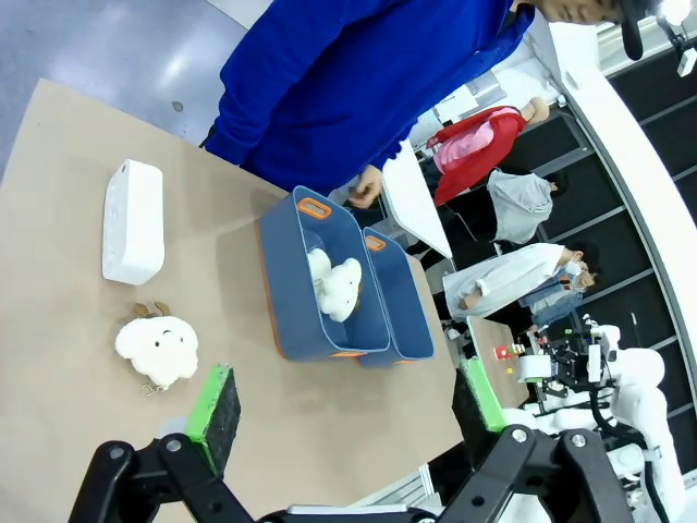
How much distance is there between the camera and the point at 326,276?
26.82 inches

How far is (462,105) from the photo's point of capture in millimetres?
5003

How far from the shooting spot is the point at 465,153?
259.4cm

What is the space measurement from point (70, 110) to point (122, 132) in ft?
0.303

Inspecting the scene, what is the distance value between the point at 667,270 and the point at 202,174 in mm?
4466

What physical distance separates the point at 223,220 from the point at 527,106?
2.644m

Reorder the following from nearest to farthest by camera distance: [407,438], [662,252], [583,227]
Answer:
[407,438] → [662,252] → [583,227]

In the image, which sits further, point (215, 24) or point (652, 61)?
point (652, 61)

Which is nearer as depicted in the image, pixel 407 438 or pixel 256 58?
pixel 256 58

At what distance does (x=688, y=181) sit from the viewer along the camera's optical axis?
10.319ft

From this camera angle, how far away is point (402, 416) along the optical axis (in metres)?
0.798

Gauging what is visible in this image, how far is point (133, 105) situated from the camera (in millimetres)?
1373

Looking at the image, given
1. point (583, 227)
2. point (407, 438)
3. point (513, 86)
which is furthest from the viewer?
point (513, 86)

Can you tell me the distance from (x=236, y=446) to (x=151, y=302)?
0.206 meters

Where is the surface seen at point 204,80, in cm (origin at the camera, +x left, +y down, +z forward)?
(83.0, -110.4, 184.3)

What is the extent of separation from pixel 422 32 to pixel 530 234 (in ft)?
10.817

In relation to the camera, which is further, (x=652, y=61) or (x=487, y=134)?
(x=652, y=61)

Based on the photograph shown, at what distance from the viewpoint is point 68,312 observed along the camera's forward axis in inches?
13.14

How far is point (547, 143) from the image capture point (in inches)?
188.31

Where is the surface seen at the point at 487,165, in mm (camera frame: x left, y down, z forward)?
(-946, -845, 2644)

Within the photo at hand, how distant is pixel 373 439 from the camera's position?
2.239 feet

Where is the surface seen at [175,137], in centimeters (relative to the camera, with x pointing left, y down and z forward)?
(29.4, -23.6, 56.6)

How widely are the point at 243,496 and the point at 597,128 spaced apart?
5.337 metres
